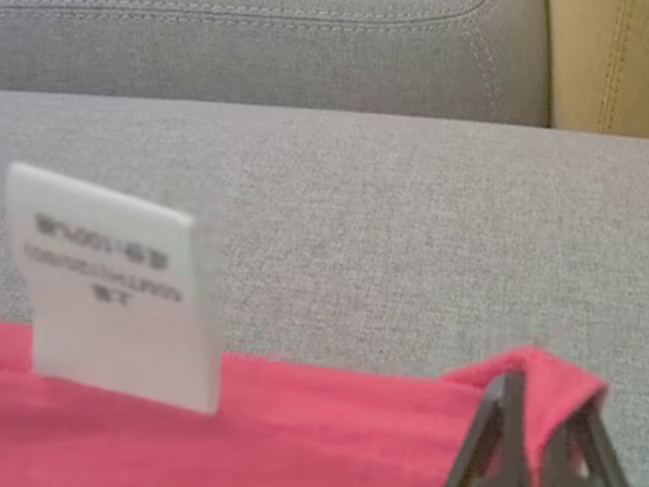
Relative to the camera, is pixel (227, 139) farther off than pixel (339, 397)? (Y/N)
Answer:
Y
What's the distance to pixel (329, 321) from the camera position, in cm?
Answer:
18.8 cm
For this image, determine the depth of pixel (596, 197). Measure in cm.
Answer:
22.7 cm
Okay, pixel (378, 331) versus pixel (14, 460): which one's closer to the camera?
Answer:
pixel (14, 460)
